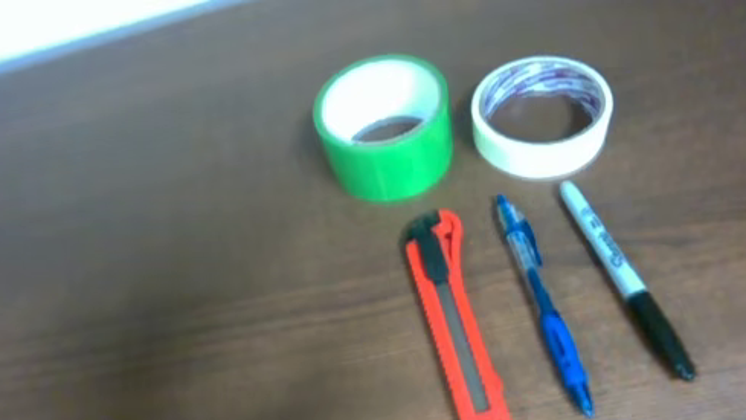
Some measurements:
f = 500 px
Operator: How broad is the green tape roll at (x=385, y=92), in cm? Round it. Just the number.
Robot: 8
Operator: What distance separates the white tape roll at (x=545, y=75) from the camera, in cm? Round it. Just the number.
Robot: 36
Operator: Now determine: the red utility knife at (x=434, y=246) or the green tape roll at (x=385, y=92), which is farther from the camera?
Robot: green tape roll
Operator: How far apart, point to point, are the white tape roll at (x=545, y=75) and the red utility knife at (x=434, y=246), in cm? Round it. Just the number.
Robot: 16
